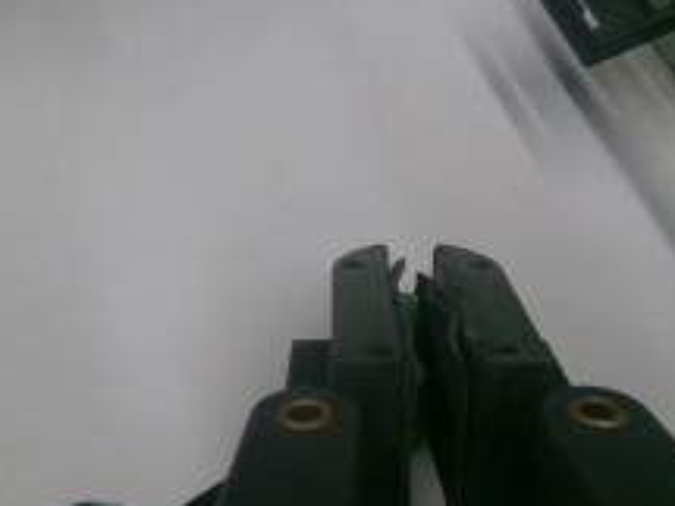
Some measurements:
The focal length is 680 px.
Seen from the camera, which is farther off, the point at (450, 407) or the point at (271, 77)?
The point at (271, 77) lies farther out.
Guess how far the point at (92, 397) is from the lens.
It's roughly 110 mm from the lens.
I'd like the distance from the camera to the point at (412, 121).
About 139 mm.
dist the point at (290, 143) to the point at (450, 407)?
Somewhere around 73 mm.
